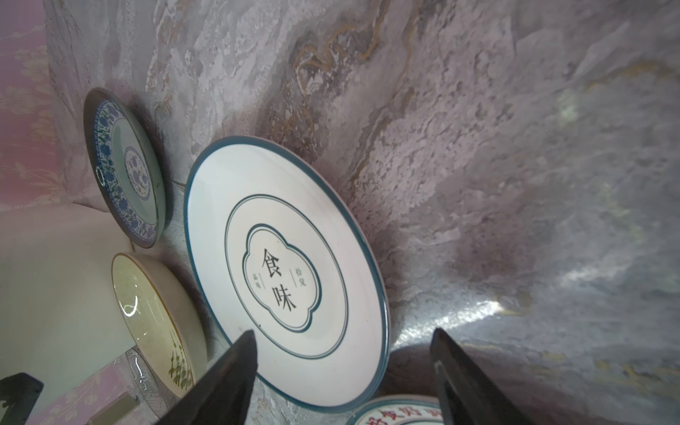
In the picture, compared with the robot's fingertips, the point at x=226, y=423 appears lower.
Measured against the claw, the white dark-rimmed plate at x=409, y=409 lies right.
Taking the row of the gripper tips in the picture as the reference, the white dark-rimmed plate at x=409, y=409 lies below it.
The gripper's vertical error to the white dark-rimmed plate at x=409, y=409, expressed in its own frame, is 2.4 inches down.
